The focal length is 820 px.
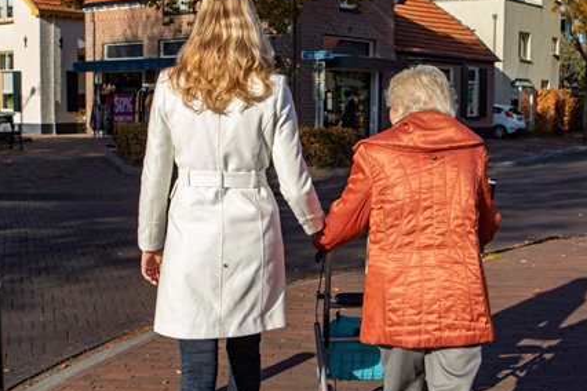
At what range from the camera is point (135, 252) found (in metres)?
8.77

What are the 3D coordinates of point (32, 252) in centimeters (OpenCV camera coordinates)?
(-273, 60, 870)

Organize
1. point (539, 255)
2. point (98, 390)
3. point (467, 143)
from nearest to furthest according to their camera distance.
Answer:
point (467, 143) → point (98, 390) → point (539, 255)

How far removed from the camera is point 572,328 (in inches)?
229

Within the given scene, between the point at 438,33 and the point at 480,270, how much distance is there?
103 ft

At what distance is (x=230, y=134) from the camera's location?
2953mm

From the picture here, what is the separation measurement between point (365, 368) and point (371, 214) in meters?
0.86

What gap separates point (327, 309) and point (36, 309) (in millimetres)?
3710

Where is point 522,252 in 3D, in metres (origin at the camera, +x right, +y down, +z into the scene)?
(2.48, 0.62, 8.92)

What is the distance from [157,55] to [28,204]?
49.9 ft

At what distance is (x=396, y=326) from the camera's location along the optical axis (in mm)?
2838

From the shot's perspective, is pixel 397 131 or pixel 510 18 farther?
pixel 510 18

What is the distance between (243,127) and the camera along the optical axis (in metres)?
2.96

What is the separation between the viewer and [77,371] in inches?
192

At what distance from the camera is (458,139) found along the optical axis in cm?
279

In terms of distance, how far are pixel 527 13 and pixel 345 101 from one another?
1805 cm

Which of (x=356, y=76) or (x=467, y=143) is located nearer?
(x=467, y=143)

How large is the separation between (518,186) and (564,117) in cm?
2487

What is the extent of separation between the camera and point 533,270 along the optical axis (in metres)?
7.91

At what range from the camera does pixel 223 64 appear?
2.94 m

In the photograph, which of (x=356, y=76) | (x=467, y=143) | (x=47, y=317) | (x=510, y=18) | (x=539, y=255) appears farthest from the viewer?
(x=510, y=18)

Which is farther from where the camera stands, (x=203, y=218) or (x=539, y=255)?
(x=539, y=255)

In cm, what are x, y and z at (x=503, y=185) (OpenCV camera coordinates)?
(413, -20, 1616)
